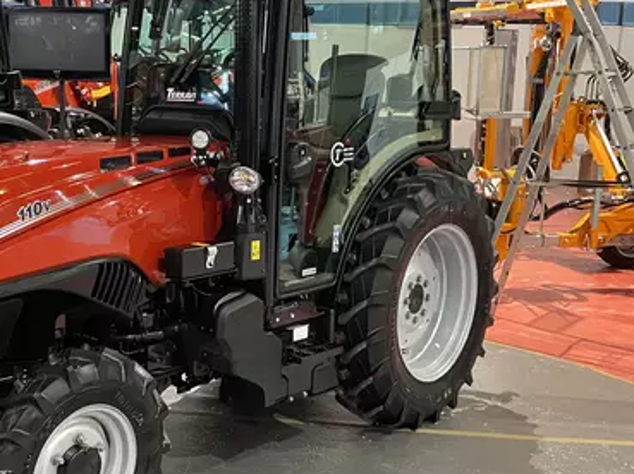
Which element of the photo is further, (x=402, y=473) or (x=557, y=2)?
(x=557, y=2)

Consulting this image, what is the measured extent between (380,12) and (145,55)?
1.02 metres

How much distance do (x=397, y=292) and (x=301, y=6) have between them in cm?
127

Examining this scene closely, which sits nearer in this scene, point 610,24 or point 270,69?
point 270,69

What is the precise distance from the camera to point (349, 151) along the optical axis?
3955 mm

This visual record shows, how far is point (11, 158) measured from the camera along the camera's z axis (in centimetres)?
322

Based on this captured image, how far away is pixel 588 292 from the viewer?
7.73 metres

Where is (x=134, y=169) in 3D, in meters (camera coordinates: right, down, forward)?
(-0.64, -0.24, 3.31)

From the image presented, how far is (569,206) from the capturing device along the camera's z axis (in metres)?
7.95

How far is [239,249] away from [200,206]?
23cm

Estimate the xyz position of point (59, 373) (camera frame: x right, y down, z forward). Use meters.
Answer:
(-0.80, 0.42, 2.88)

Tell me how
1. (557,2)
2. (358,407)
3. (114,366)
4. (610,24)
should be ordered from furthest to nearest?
(610,24), (557,2), (358,407), (114,366)

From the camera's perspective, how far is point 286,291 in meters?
3.75

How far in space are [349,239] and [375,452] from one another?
966mm

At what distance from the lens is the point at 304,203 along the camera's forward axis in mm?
3783

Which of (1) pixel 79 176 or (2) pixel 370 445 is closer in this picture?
(1) pixel 79 176

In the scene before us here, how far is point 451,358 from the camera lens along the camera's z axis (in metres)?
4.66

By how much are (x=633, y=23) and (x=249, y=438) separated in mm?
10582

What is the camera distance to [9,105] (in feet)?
16.5

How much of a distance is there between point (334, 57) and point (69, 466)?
1861 mm

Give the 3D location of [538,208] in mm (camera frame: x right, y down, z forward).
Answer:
(2228, -284, 10143)

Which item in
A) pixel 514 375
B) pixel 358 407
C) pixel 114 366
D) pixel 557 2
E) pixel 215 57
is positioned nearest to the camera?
pixel 114 366

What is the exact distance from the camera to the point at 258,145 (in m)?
3.47
